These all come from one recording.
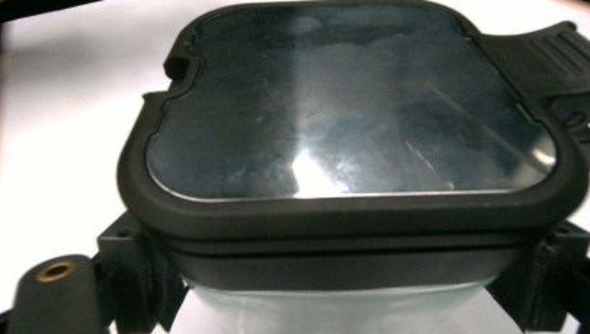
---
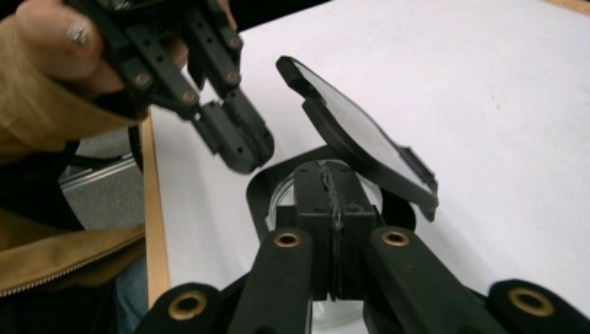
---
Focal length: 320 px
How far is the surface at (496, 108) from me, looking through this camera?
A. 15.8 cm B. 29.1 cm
B
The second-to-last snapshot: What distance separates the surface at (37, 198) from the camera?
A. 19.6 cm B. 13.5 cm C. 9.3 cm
A
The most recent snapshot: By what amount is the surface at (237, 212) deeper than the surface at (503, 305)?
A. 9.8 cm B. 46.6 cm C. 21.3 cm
C
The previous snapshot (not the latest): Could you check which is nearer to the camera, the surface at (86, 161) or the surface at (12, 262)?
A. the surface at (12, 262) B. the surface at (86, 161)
A
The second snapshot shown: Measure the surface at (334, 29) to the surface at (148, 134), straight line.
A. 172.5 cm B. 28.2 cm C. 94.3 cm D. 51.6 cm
B
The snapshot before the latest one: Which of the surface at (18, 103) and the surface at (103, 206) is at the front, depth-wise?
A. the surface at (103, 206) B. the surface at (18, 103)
A
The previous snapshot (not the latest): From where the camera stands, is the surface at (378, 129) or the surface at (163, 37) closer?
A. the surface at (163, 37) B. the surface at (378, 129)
B
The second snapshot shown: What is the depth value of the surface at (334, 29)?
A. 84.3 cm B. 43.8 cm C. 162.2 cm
B
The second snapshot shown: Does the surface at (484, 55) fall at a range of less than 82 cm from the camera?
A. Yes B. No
A
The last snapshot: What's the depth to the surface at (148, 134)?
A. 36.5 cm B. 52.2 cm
A
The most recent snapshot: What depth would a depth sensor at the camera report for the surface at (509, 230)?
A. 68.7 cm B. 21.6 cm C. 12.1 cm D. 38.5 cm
B
